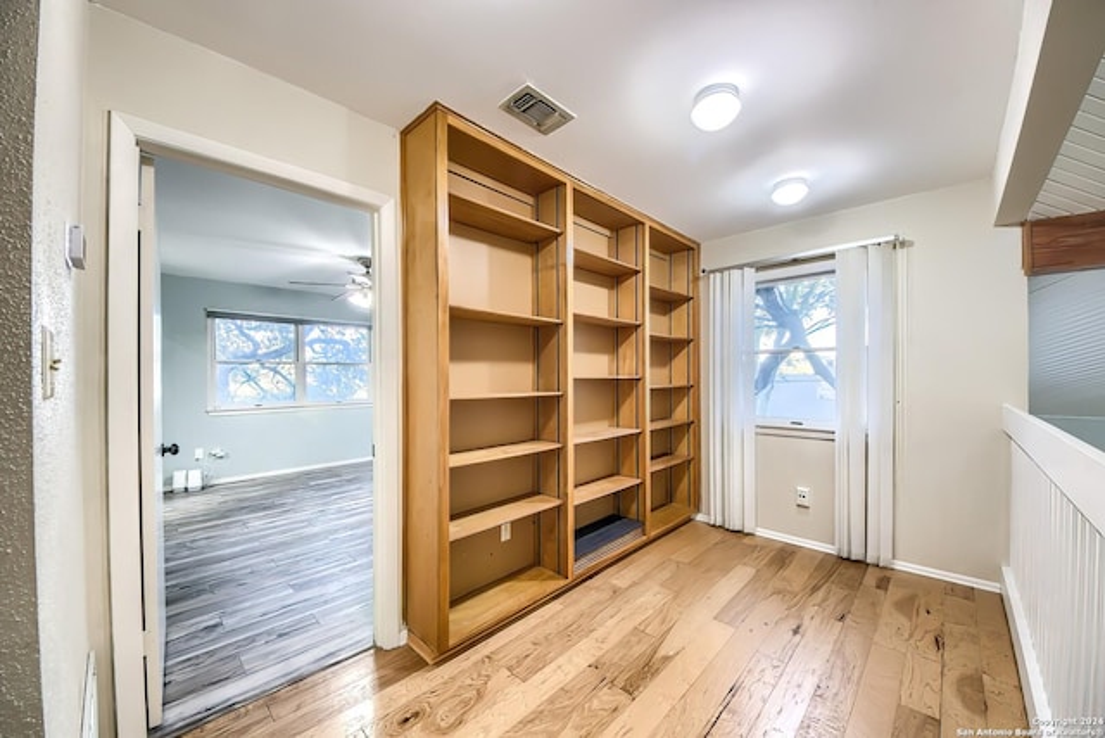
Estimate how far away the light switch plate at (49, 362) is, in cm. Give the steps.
Edge pixels: (47, 326), (47, 400)
Real span ≈ 11.1 cm
Apparent span = 400 - 326 = 74 px
Focal length ≈ 410 px
Depth = focal length × real span / apparent span = 410 × 11.1 / 74 = 61.5 cm
